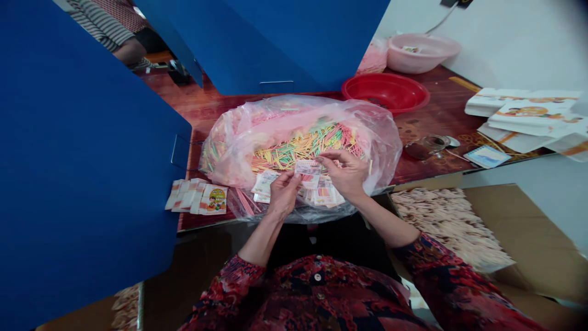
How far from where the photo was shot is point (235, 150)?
0.367 metres

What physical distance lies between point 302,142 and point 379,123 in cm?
25.3

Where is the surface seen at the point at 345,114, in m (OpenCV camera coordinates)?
(0.185, -0.222, 0.471)

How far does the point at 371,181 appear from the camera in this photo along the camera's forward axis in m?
0.437

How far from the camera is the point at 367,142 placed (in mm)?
492

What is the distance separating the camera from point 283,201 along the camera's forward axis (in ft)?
0.976

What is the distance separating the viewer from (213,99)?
68.6 cm

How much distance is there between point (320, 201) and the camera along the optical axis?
38.0 centimetres

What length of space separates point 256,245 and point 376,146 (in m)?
0.501

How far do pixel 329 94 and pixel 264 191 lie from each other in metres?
0.684

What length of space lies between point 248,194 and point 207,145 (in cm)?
23.5

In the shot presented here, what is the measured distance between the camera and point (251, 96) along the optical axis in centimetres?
69.1

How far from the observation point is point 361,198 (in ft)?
0.862

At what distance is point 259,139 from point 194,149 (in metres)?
0.299

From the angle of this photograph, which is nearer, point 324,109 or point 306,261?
point 306,261

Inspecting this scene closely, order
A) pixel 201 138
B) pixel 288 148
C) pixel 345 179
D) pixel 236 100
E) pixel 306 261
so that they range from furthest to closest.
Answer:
pixel 236 100 → pixel 201 138 → pixel 288 148 → pixel 306 261 → pixel 345 179

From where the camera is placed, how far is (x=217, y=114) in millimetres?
637

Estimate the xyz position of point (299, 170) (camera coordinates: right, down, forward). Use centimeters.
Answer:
(2.1, 1.5, 32.3)

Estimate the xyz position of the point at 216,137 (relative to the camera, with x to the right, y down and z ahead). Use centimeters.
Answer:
(-22.4, -11.4, 44.2)

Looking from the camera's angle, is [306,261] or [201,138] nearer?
[306,261]

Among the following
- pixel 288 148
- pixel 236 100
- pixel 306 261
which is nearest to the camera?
pixel 306 261

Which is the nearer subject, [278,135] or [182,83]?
[278,135]

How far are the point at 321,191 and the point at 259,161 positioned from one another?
22.8cm
